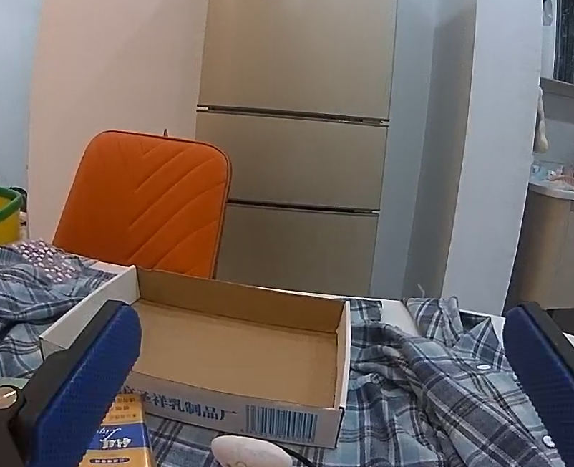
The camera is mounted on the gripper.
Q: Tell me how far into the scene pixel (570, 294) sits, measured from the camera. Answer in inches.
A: 51.3 in
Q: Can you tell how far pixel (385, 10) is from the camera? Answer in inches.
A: 41.0 in
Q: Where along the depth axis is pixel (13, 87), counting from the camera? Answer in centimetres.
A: 280.8 cm
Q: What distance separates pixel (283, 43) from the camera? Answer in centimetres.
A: 107.4 cm
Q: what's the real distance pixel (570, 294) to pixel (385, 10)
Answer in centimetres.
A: 113.4 cm
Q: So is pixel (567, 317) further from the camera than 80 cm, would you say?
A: yes
